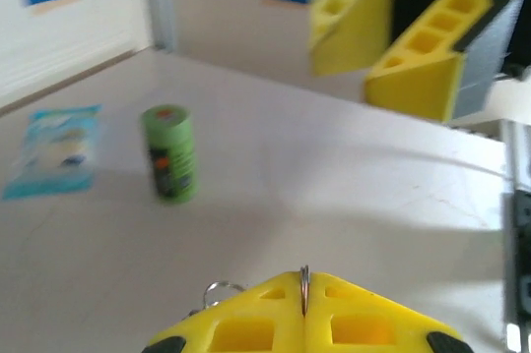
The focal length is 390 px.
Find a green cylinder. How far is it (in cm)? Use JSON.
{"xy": [166, 125], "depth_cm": 39.8}
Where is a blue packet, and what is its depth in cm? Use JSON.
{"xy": [55, 164], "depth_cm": 47.7}
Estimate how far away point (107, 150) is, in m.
0.526
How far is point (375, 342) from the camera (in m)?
0.074
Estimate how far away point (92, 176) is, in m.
0.481
